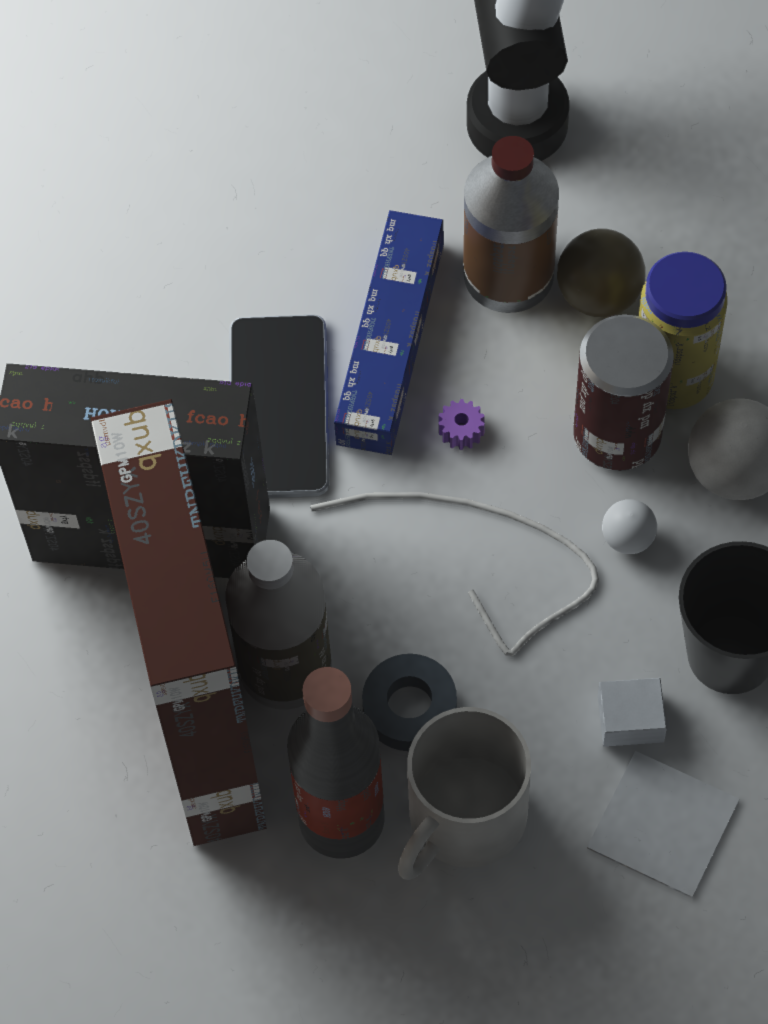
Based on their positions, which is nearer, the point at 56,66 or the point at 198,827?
the point at 198,827

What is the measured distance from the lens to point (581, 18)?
2.126 metres

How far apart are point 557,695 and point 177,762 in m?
0.317

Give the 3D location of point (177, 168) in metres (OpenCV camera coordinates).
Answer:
(-0.163, -0.271, 2.070)

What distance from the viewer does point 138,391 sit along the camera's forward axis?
1.762 metres

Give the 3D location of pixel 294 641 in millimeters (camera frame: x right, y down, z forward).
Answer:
(-60, 87, 1762)

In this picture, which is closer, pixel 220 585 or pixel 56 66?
pixel 220 585

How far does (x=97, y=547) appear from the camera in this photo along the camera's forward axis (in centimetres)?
188.4

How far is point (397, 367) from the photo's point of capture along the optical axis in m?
1.941

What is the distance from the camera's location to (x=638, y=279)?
1.959 meters

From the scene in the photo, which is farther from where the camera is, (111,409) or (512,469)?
(512,469)

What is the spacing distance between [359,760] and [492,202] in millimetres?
449

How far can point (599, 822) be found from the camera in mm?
1815

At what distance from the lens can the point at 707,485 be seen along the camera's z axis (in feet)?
6.217

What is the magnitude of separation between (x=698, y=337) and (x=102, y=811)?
0.537m

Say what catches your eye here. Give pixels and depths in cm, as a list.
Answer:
- bottle (277,624): 174.5 cm
- jar (687,320): 184.5 cm

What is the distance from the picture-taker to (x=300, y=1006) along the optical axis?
1765mm

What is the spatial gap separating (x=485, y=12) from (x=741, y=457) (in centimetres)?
38.9
